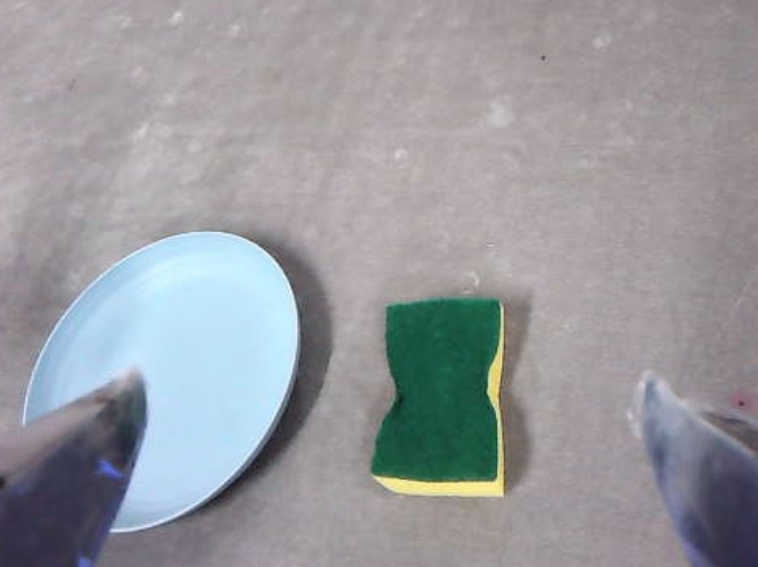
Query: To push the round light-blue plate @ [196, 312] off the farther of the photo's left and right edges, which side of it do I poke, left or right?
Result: left
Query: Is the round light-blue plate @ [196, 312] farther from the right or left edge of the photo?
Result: right
